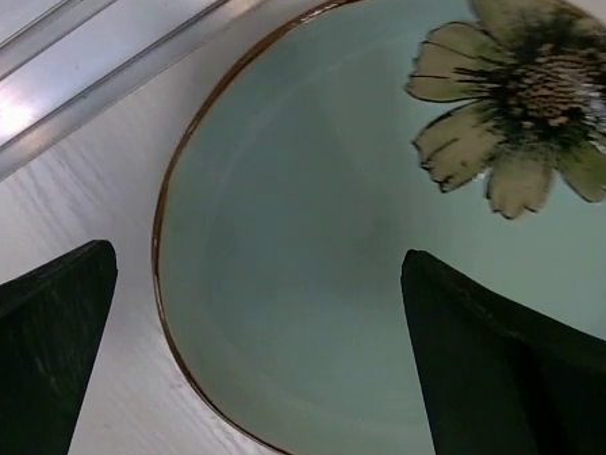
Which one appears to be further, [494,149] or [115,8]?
[494,149]

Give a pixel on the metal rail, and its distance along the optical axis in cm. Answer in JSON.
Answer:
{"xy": [48, 45], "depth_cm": 17.0}

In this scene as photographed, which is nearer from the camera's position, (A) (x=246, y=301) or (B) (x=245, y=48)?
(B) (x=245, y=48)

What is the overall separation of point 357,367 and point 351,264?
0.050 metres

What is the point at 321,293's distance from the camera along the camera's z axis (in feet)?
0.705

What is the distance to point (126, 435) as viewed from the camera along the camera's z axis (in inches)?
9.28

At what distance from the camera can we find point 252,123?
0.179 meters

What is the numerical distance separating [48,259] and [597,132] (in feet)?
0.686

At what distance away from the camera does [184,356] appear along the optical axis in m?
0.201

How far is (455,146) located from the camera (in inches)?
7.70

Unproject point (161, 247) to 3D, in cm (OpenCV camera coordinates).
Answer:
(-5.0, 0.7, 18.5)

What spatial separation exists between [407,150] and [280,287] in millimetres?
71

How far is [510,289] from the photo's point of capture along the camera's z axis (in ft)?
0.737

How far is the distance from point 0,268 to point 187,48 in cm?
11.1

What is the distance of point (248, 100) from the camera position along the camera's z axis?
0.577 ft

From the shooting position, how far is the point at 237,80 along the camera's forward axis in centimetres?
17.2

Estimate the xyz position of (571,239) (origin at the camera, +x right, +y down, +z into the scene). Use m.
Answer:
(0.107, 0.004, 0.217)
